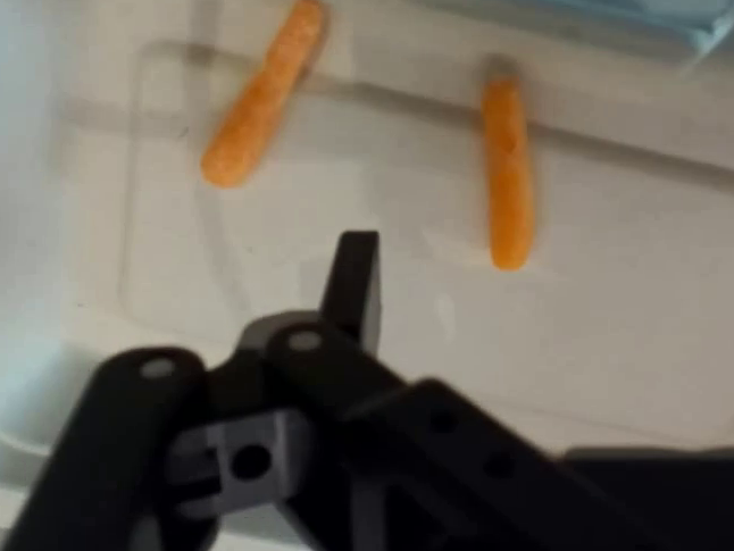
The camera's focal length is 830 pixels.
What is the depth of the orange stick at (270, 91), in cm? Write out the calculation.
True size: about 4.5 cm
Edge pixels: (216, 184), (321, 4)
Size in pixels = sqrt((321 - 216)^2 + (184 - 4)^2) = 208 px
Distance from the camera = focal length * true size / size in pixels = 830 * 4.5 / 208 = 18.0 cm
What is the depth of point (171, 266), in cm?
20.3
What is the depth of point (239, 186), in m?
0.192
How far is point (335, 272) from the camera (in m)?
0.138
